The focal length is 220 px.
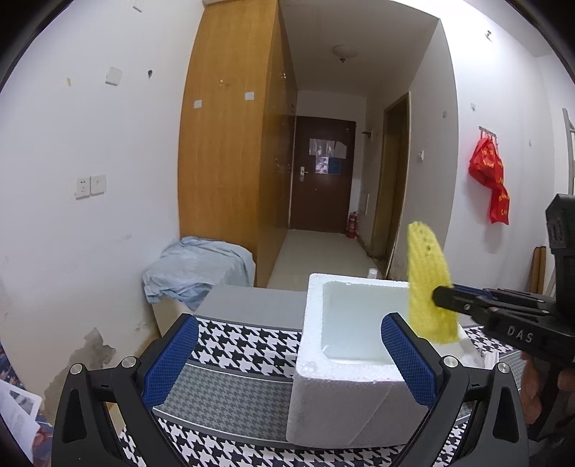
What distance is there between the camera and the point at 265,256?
71.91 inches

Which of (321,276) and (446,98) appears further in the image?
(446,98)

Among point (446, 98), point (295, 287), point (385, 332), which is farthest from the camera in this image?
point (295, 287)

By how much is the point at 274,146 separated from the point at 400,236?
1.461 m

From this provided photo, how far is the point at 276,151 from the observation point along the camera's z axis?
1.808 m

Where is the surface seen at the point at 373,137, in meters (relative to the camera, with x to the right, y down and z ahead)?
(1.274, -1.715, 2.885)

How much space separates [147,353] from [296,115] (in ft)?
13.275

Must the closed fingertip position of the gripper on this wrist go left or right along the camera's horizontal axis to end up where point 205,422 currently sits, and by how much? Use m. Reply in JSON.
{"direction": "left", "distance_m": 0.111}

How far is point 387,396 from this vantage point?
137 mm

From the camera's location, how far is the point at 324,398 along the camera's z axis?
0.144 metres

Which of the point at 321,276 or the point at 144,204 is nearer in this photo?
the point at 321,276

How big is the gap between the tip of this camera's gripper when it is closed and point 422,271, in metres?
0.127

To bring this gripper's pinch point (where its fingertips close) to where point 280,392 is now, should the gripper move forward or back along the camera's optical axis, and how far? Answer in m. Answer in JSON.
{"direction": "forward", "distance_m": 0.148}

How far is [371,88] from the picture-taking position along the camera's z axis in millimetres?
2627

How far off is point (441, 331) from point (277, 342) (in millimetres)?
298

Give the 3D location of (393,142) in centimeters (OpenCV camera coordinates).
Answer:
(131.4, -135.8, 233.1)

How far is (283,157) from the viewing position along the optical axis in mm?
2338

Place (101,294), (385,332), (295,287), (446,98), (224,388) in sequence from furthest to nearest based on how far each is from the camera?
1. (295,287)
2. (446,98)
3. (101,294)
4. (224,388)
5. (385,332)

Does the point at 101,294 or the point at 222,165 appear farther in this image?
the point at 222,165

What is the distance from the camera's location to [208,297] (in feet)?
1.654

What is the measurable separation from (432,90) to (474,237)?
1.215 m

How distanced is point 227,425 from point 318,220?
383.9cm

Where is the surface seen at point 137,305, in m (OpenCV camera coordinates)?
(-0.861, 0.314, 1.011)

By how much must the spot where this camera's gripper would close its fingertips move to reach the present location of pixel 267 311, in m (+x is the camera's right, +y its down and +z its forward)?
(-0.047, 0.102, 0.345)

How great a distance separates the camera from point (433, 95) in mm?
1151

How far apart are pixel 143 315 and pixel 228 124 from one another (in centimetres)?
128.7

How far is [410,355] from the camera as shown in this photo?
0.077 m
